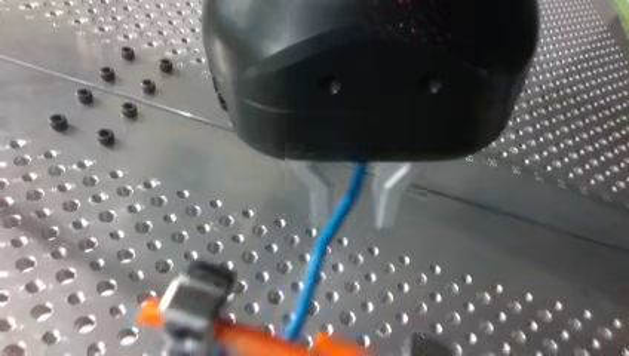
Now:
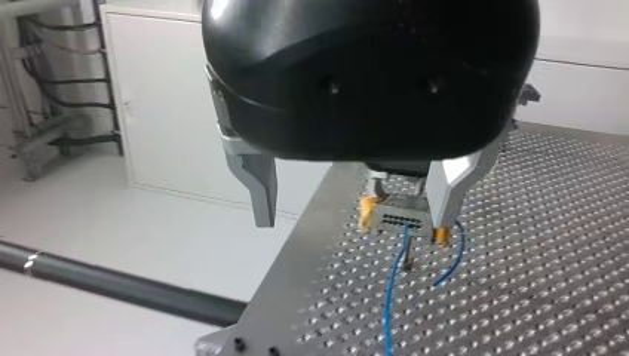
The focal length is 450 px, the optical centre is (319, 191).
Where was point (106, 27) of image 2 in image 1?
out of view
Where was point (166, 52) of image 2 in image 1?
out of view
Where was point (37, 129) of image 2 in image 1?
out of view
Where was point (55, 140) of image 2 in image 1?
out of view
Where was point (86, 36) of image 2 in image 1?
out of view
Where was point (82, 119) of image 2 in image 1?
out of view
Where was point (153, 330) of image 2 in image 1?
out of view
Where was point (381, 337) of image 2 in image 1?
out of view
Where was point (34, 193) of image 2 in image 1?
out of view
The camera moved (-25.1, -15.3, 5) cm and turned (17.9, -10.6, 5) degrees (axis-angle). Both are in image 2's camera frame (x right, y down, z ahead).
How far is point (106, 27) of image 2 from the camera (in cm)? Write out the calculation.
Same point in image 1: out of view, so can't triangulate
Depth by eye ≈ 154.2 cm
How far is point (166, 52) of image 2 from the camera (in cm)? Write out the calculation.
Same point in image 1: out of view, so can't triangulate
Depth by eye ≈ 152.8 cm
